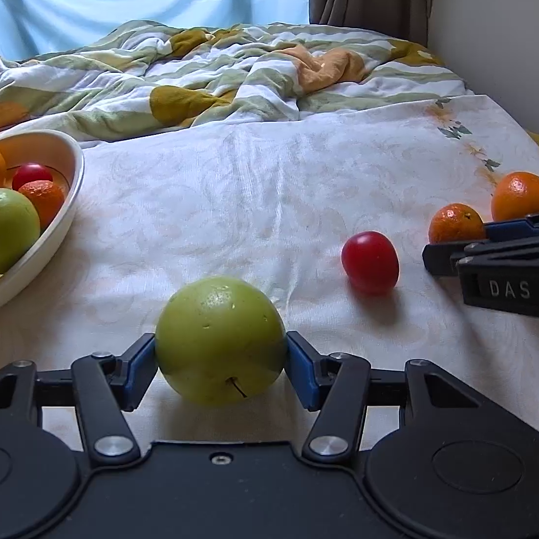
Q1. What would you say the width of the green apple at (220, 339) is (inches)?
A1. Probably around 1.9 in.

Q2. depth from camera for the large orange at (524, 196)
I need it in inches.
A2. I'd say 6.6 in.

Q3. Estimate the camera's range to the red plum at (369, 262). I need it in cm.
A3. Somewhere near 17.1 cm.

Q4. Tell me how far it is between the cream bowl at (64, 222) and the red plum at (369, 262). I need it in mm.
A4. About 171 mm apart.

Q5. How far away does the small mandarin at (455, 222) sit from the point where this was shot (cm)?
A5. It's roughly 17.3 cm from the lens.

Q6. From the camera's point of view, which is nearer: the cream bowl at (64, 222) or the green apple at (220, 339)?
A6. Closer: the green apple

